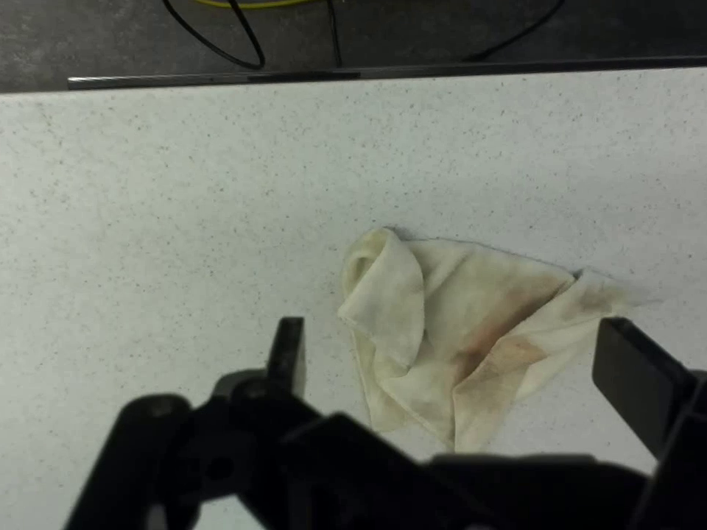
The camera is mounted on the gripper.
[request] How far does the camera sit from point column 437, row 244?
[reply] 0.412 m
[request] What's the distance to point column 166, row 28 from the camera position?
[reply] 1.152 m
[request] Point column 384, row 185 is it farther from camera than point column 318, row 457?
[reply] Yes
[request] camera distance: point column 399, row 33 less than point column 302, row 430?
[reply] No
